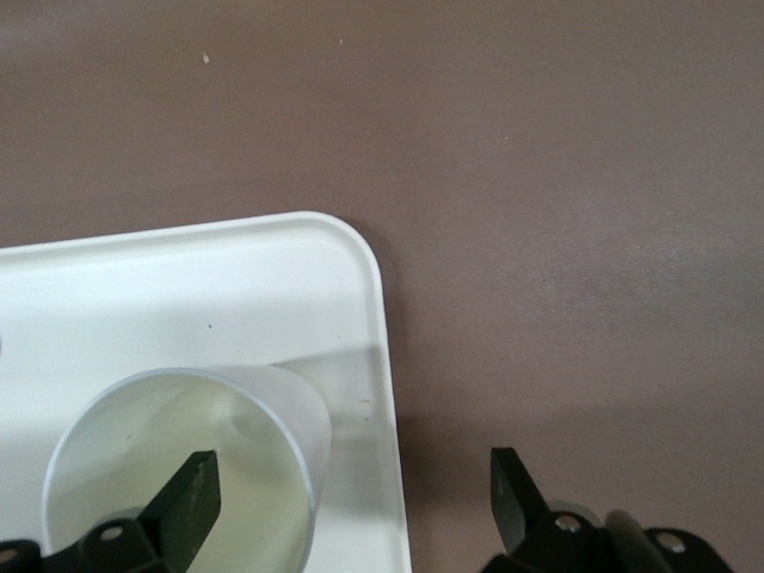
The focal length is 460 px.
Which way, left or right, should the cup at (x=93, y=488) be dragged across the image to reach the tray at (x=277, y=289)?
Right.
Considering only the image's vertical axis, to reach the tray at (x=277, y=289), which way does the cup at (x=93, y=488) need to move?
Up.
